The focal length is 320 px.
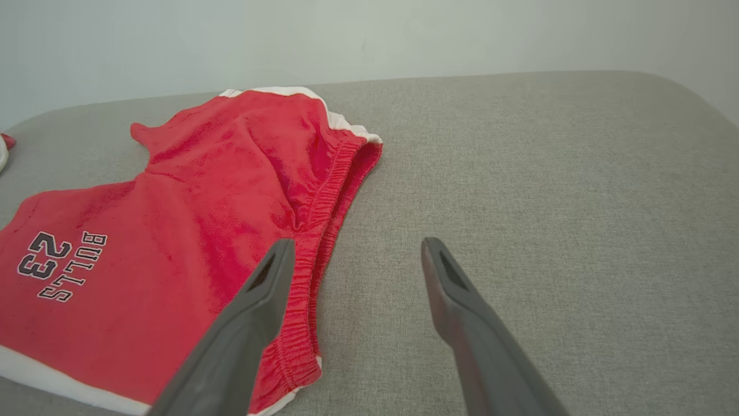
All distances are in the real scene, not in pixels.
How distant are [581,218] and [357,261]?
0.158 m

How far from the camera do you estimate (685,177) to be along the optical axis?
0.800ft

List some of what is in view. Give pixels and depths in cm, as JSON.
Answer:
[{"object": "garment", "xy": [179, 241], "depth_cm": 23.1}]

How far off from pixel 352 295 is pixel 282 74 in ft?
1.707

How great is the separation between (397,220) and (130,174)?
0.872 ft

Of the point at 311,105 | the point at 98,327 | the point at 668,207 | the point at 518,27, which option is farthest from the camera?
the point at 518,27

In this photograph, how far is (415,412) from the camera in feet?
0.519

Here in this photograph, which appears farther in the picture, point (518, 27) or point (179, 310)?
point (518, 27)

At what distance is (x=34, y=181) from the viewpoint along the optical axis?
32.4 centimetres

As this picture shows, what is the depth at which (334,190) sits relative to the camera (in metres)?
0.229

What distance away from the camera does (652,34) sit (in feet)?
1.558

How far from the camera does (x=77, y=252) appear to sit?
23.9 cm

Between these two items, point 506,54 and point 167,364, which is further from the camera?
point 506,54

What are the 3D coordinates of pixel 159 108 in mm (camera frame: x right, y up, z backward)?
(-282, 133, -423)

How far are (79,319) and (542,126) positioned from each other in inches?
15.70

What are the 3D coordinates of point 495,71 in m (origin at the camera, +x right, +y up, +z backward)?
(0.214, 0.232, -0.546)

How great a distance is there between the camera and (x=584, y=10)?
0.468 metres

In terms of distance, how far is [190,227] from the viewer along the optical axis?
0.231m
